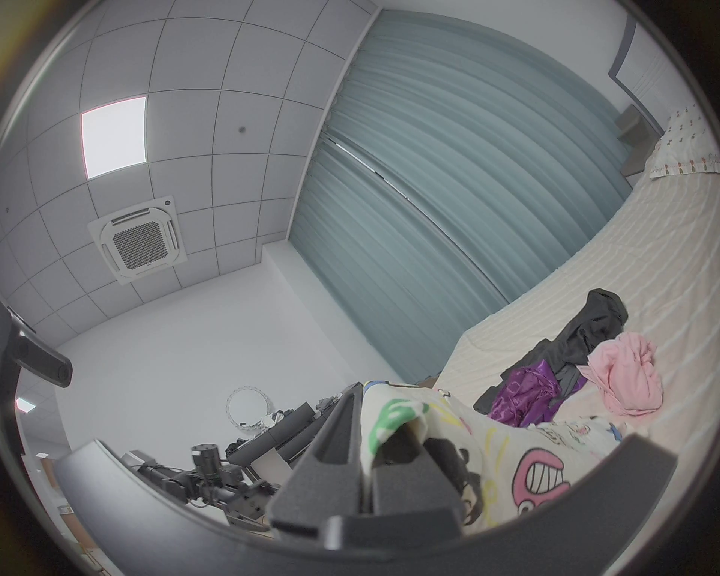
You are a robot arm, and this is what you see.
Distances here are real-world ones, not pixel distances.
Euclidean point (379, 371)–point (355, 281): 1.2 m.
Euclidean point (469, 228)–point (239, 224): 2.5 m.
Euclidean point (233, 232)–point (358, 287): 1.8 m.
greater camera distance (point (469, 228), point (379, 371)): Point (379, 371).
